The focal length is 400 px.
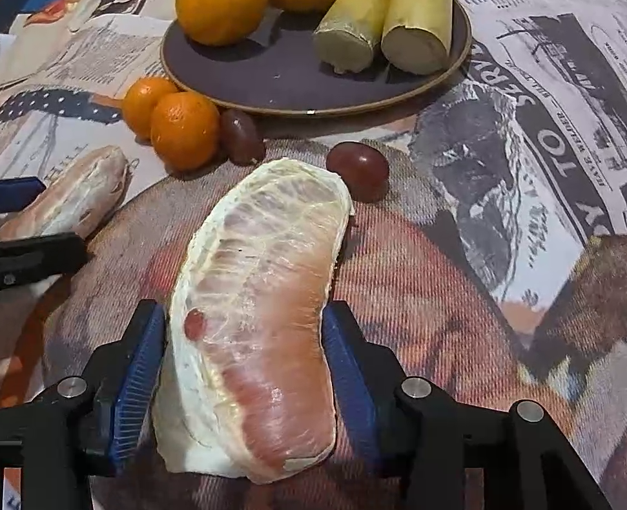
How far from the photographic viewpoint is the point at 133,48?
0.239 meters

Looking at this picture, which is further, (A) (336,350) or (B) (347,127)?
(B) (347,127)

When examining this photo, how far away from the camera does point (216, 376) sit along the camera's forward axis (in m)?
0.102

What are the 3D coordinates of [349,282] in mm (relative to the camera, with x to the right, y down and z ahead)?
(13, 10, 139)

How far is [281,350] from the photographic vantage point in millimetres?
109

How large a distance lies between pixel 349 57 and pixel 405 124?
50 mm

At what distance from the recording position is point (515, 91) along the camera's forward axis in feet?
0.594

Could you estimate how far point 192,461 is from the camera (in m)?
0.098

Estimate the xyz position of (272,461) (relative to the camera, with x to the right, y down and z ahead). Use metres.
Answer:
(-0.009, 0.055, 0.096)

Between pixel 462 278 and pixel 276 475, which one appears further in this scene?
pixel 462 278

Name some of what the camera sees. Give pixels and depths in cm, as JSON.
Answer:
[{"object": "dark plate", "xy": [296, 84], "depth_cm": 20.2}]

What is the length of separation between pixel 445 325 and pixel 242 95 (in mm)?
149

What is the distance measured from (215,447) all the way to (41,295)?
110 millimetres

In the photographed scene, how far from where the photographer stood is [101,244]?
0.522 ft

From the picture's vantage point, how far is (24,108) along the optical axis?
0.699ft

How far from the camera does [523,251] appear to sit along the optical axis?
13.8 cm

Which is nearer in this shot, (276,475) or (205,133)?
(276,475)

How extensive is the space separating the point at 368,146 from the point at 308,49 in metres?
0.101
